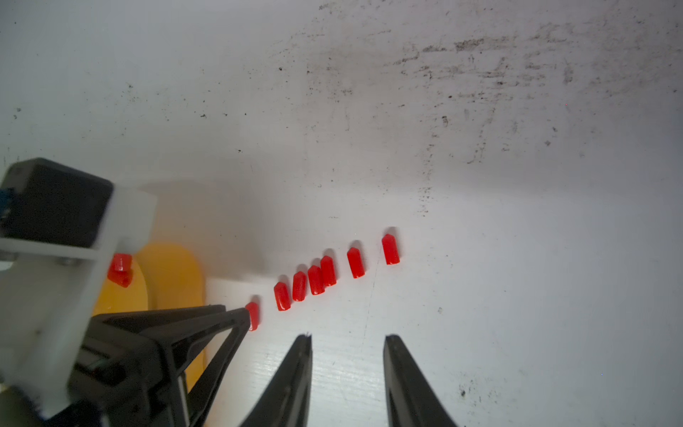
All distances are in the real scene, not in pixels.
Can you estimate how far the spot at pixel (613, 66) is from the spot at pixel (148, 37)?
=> Roughly 44.6 centimeters in a straight line.
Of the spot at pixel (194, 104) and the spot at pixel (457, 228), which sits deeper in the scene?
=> My answer is the spot at pixel (194, 104).
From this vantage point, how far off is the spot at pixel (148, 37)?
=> It's 27.3 centimeters away.
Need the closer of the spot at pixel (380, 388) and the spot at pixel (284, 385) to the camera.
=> That would be the spot at pixel (284, 385).
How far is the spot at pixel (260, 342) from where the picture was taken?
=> I'd estimate 23.0 centimeters.
